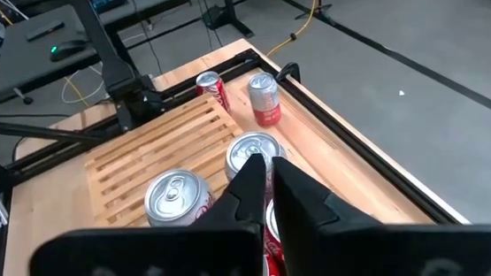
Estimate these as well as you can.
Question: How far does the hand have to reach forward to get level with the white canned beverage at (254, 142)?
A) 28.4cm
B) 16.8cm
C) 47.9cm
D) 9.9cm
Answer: B) 16.8cm

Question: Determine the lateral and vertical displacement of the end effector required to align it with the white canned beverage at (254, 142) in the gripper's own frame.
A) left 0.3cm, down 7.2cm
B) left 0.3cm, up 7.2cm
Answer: A) left 0.3cm, down 7.2cm

